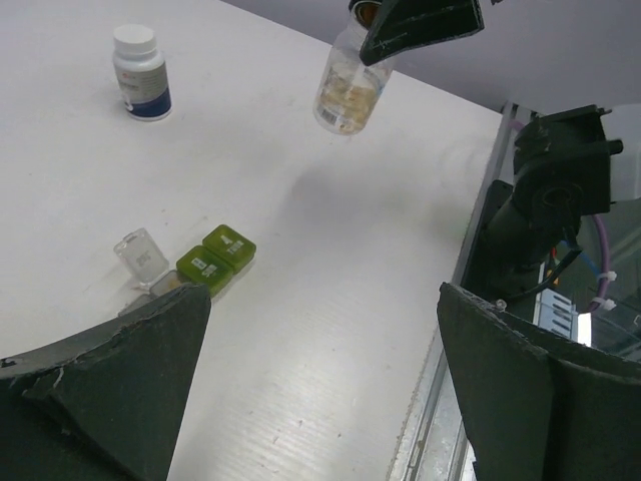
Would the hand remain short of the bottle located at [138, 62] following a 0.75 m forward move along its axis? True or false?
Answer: False.
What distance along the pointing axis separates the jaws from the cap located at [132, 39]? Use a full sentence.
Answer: The forward offset of the cap located at [132, 39] from the gripper's fingertips along the gripper's pointing direction is 31.2 cm.
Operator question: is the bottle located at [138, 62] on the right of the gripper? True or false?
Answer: False.
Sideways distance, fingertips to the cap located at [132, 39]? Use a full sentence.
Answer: To line the gripper up with the cap located at [132, 39], it needs to move 18.8 cm to the left.
